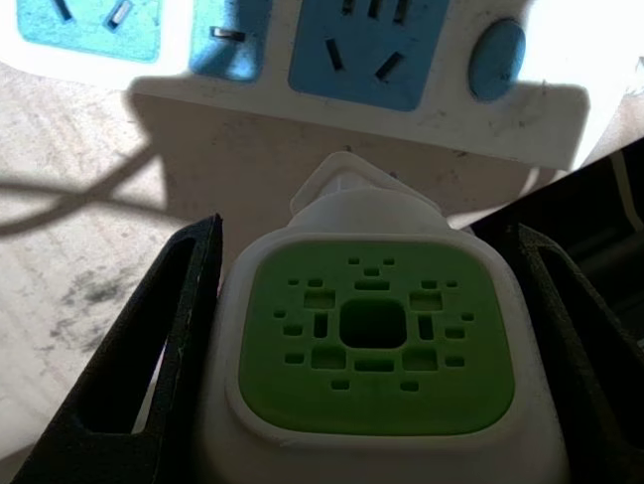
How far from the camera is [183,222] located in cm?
22.5

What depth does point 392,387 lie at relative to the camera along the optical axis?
0.257ft

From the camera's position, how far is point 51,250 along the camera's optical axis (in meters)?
0.23

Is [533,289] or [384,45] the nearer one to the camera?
[533,289]

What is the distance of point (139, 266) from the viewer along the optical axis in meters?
0.23

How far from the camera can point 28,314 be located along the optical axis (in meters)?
0.24

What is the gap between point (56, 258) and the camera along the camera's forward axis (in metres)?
0.23

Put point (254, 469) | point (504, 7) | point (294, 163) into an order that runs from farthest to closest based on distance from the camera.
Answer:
point (294, 163) > point (504, 7) > point (254, 469)

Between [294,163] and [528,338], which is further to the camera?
[294,163]

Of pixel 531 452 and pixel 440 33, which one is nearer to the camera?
pixel 531 452

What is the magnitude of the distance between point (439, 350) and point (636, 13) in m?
0.13

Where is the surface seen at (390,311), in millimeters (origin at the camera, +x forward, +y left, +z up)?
(89, -9, -10)

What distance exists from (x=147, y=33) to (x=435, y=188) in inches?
4.31

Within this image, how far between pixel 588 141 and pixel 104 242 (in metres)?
0.16

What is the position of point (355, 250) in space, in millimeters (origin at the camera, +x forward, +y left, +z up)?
(95, -5, -1)

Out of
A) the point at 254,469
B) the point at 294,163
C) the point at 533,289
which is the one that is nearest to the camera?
the point at 254,469

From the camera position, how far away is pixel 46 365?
254mm

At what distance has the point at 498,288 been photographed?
91 mm

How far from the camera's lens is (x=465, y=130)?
18.3 centimetres

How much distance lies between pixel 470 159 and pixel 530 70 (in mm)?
49

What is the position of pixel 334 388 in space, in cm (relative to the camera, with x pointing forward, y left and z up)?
(8.0, -0.1, -1.8)

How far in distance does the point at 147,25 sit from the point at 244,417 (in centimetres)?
12.1

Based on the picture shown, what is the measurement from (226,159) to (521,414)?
15.7 centimetres
